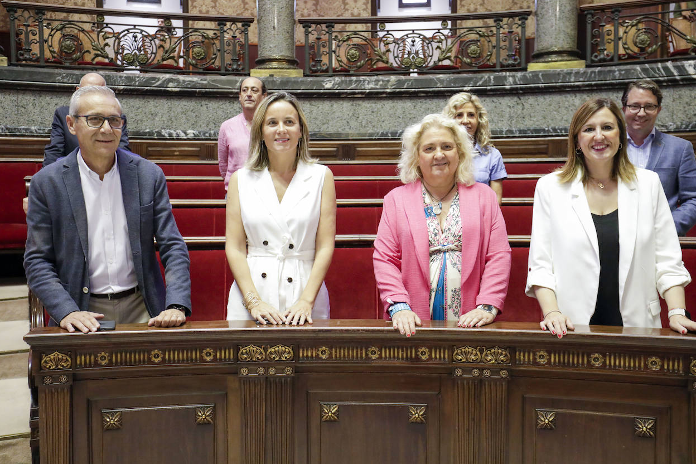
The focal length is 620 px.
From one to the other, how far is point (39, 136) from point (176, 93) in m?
1.12

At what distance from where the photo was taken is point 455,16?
5620 mm

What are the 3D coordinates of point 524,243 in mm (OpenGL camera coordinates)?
(646, -42, -2272)

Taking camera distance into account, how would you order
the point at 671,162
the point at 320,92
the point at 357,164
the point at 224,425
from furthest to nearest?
the point at 320,92 > the point at 357,164 > the point at 671,162 > the point at 224,425

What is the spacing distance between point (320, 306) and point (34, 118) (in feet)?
13.2

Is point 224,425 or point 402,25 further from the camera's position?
point 402,25

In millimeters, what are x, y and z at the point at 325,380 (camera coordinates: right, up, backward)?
(-52, -349, -1467)

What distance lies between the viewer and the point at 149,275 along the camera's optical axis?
5.44ft

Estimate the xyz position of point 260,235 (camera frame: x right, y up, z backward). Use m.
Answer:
(-0.25, -0.01, -1.81)

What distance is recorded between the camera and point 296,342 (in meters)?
1.46

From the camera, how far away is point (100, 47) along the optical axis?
210 inches

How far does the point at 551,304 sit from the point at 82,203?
4.01ft

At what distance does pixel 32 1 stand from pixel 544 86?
5.96 meters

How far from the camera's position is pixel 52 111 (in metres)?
4.92

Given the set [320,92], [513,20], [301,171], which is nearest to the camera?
[301,171]

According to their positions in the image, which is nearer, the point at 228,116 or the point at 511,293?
the point at 511,293

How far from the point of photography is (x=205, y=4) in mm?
7790

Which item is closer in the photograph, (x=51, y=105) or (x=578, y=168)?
(x=578, y=168)

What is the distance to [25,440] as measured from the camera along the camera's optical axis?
6.66ft

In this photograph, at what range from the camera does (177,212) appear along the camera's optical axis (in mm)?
2827

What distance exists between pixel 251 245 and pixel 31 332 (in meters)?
0.64

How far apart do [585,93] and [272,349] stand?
4308 millimetres

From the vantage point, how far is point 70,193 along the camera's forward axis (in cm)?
160
